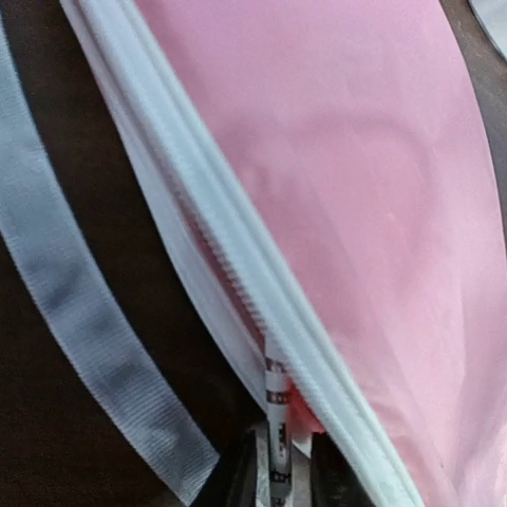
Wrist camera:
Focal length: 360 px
> Nudging the white strap at x=52, y=256 sideways with fingers on its left side in the camera's view: away from the gripper or toward the gripper?
toward the gripper
> Seen from the camera, would moving leftward make the gripper's sideways miss of the white strap at x=52, y=256 worse?
no
> Suppose the planner flips the frame vertically. Which side, right or left, holds the pink cover at x=338, y=106?
right
> Taking max over x of the image's centre point and the pink cover at x=338, y=106, which would be picked, the centre or the object?
the object
